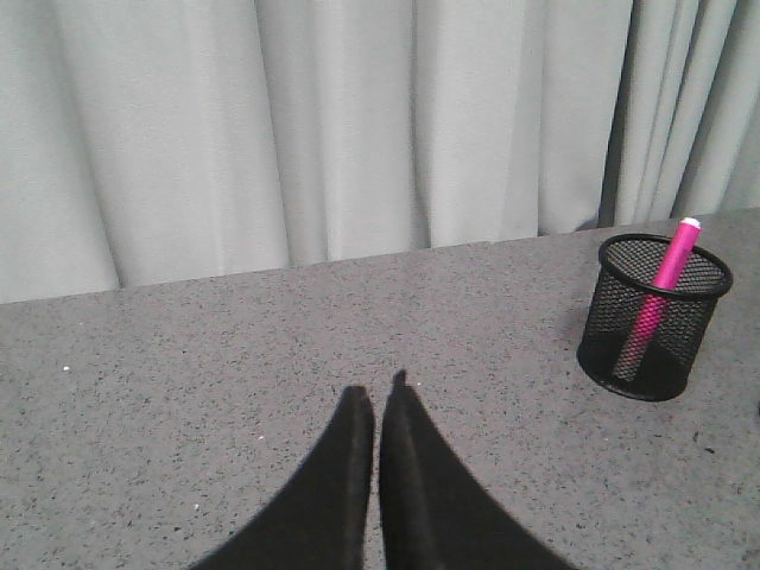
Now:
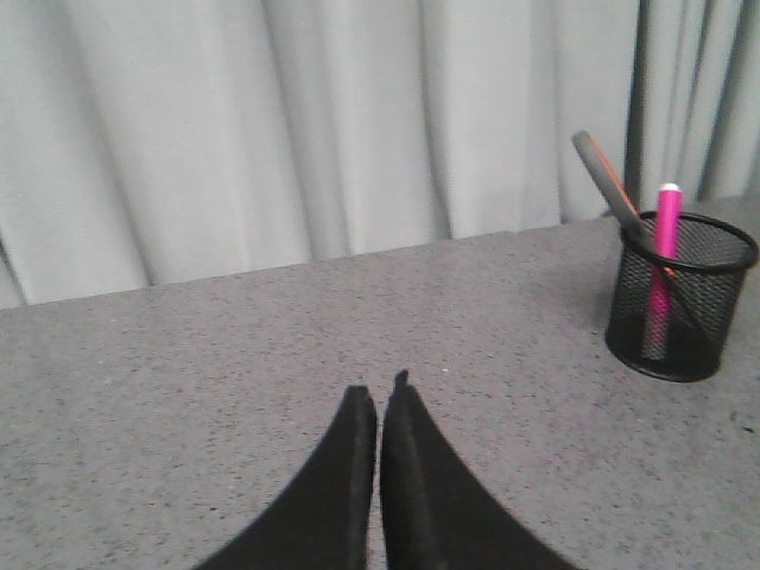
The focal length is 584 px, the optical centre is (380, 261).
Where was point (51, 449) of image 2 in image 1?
[13, 460]
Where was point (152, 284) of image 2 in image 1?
[123, 286]
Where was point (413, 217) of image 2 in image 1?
[392, 225]
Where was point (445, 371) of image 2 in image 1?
[419, 384]
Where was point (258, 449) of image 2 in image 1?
[225, 464]
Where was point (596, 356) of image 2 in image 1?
[567, 373]
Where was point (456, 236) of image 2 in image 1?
[435, 246]
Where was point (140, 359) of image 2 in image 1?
[108, 366]
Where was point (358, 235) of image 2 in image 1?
[336, 241]
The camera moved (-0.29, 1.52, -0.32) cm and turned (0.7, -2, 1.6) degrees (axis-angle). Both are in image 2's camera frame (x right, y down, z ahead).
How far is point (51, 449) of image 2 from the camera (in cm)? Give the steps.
Match in image 1: (13, 460)
Lens distortion: small
With the camera's turn undone = (13, 460) rotated by (-0.7, 2, -1.6) degrees = (45, 474)
Parallax in y = 474 − 449 = 25 px
Pixels from centre = 474 − 261 = 213 px
Depth = (focal length × move down − pixels from centre × move ahead) ÷ parallax = (584 × 1.52 − 213 × (-0.32)) ÷ 25 = (887.68 − (-68.16)) ÷ 25 = 955.84 ÷ 25 = 38.2 cm
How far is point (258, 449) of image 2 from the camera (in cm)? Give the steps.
Match in image 1: (225, 464)
Lens distortion: small
With the camera's turn undone = (225, 464) rotated by (-0.7, 2, -1.6) degrees = (252, 474)
Parallax in y = 474 − 449 = 25 px
Pixels from centre = 474 − 261 = 213 px
Depth = (focal length × move down − pixels from centre × move ahead) ÷ parallax = (584 × 1.52 − 213 × (-0.32)) ÷ 25 = (887.68 − (-68.16)) ÷ 25 = 955.84 ÷ 25 = 38.2 cm
